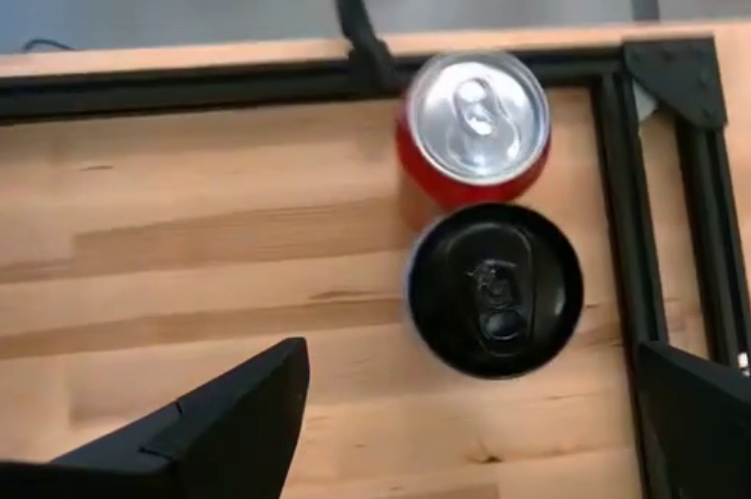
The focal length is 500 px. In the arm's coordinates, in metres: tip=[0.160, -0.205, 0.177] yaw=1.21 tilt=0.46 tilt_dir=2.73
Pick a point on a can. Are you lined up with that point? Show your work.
Can: at (474, 116)
Going straight down, the gripper lands at: (458, 342)
Offset right in the image: about 0.006 m
Offset up in the image: about 0.087 m
Image right, in the arm's axes = (cos(yaw), sin(yaw)) = (cos(1.21), sin(1.21)) = (0.353, 0.936)
Image up, in the arm's axes = (-sin(yaw), cos(yaw)) = (-0.936, 0.353)
Move = offset right * image right + offset up * image up = 0.006 * (0.353, 0.936) + 0.087 * (-0.936, 0.353) = (-0.079, 0.036) m
Goal = tip + move = (0.160, -0.205) + (-0.079, 0.036) = (0.081, -0.169) m
Distance to move = sqrt((-0.079)^2 + 0.036^2) = 0.087 m
Lined up (within 0.02 m)? 0.087 >= 0.02, so no
